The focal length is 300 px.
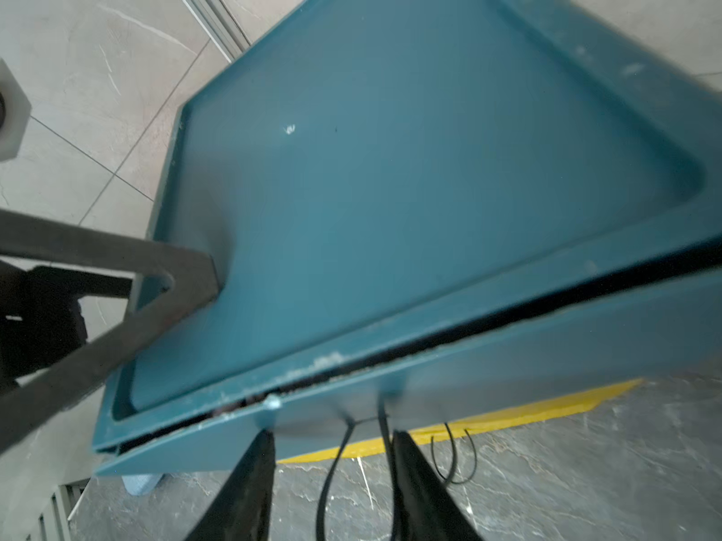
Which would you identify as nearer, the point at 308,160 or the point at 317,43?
the point at 308,160

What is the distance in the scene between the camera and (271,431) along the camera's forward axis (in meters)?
0.086

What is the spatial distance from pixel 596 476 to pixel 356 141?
0.820 ft

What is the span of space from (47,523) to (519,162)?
28.47 inches

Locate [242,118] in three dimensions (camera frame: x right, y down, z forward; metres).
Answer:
(-0.060, -0.071, 0.147)

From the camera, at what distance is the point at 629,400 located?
21.9 cm

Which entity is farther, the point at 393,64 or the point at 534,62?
the point at 393,64

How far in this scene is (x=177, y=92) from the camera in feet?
1.522

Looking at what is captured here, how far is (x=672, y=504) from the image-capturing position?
0.193 meters

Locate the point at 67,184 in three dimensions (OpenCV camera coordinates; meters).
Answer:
(-0.401, -0.110, 0.380)

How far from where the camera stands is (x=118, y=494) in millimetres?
379

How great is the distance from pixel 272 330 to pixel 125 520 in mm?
479

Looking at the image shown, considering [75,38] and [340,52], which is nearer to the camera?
[340,52]

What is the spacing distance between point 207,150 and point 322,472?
271 mm

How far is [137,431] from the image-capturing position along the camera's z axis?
0.290ft

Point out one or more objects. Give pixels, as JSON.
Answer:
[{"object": "teal drawer", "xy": [481, 355]}]

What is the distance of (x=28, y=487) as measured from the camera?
414mm

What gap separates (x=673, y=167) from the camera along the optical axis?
0.055m
